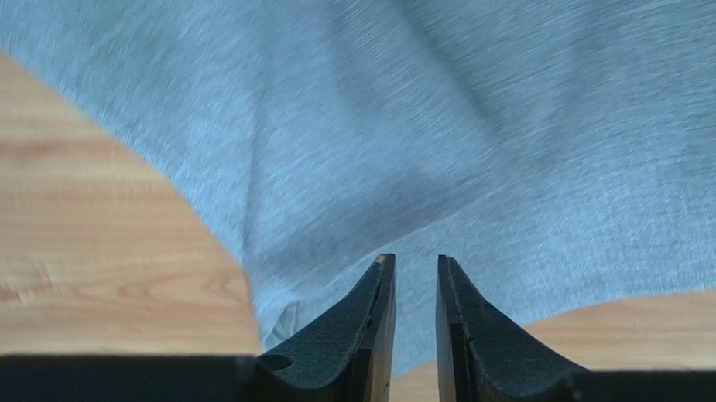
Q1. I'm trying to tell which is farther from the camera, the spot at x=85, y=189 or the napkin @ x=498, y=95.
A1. That would be the spot at x=85, y=189.

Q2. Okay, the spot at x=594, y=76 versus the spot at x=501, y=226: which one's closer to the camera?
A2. Should be the spot at x=594, y=76.

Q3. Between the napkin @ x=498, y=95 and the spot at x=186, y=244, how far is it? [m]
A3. Estimated: 0.160 metres.

